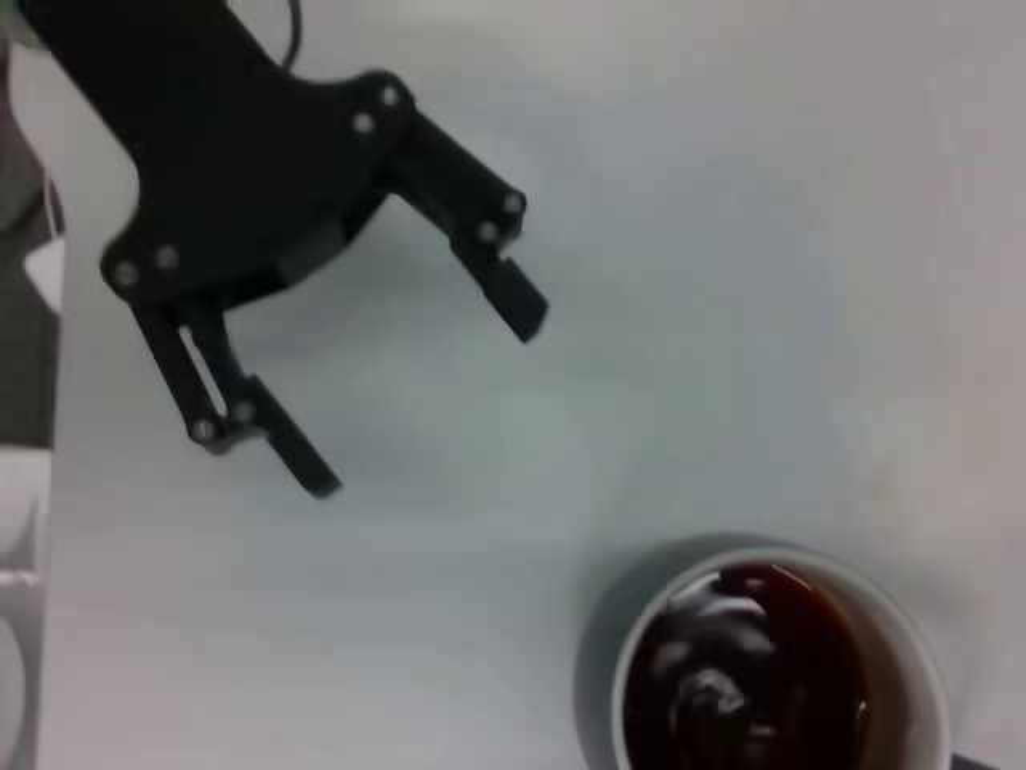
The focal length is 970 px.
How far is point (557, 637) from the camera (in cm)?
31.5
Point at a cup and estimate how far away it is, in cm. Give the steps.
Pixel: (642, 644)
Edges: (618, 658), (927, 658)
Apparent size = 927 - 618 = 309 px
True size ≈ 9.2 cm
Depth = focal length · true size / apparent size = 970 · 9.2 / 309 = 28.9 cm
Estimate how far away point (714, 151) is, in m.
0.35
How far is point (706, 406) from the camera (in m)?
0.33
